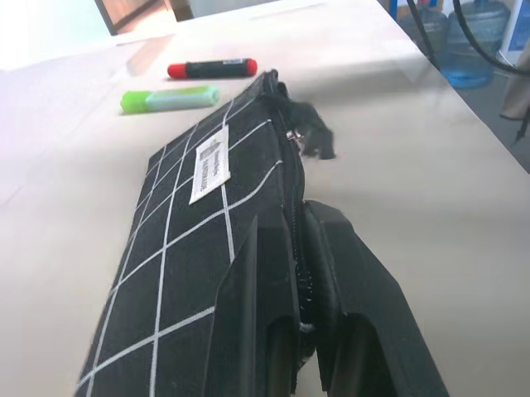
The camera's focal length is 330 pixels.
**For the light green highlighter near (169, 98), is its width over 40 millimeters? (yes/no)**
No

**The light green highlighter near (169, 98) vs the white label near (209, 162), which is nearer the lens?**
The white label

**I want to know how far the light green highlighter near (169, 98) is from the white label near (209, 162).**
9.6 inches

